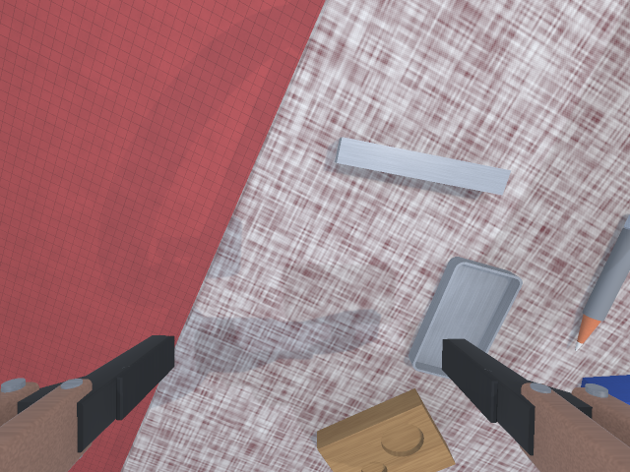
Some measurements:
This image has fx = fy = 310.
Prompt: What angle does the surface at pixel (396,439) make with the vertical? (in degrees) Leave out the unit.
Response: 90

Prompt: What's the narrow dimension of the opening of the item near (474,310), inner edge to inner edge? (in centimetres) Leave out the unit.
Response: 4

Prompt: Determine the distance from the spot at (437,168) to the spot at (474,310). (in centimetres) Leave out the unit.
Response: 10

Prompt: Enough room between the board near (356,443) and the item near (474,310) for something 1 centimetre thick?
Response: Yep.

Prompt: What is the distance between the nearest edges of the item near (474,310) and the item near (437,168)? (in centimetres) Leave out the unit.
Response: 4

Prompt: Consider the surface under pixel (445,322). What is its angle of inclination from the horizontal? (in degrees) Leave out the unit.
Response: 0

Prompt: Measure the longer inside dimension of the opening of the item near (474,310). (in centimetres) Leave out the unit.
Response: 8

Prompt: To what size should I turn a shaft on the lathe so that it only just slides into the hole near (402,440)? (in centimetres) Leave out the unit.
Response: 3

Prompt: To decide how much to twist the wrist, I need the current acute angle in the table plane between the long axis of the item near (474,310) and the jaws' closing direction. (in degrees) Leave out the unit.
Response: 75

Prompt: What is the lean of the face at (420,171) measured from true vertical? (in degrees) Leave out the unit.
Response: 90

